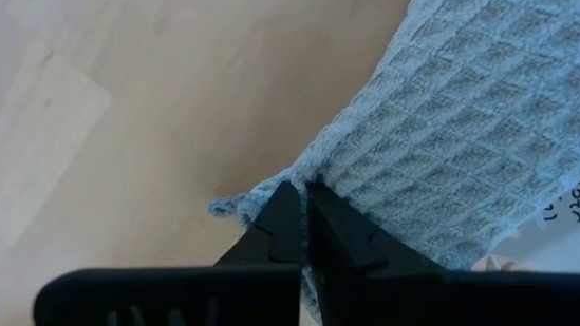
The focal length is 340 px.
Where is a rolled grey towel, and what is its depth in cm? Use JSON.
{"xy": [465, 146], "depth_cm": 8.3}
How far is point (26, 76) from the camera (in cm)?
10.8
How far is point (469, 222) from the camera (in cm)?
8.7
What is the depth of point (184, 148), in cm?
11.0
